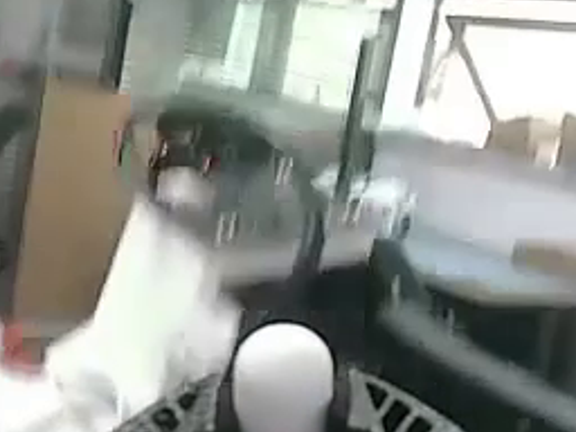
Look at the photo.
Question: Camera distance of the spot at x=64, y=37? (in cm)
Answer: 274.4 cm

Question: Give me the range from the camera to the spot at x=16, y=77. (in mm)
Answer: 2692 mm

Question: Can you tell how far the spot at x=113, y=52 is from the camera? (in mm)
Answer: 2798 mm

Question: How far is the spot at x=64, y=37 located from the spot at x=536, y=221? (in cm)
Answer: 132.2 cm

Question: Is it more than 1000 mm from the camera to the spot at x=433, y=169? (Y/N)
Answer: Y

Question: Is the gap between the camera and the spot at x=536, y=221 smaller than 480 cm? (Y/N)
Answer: Y

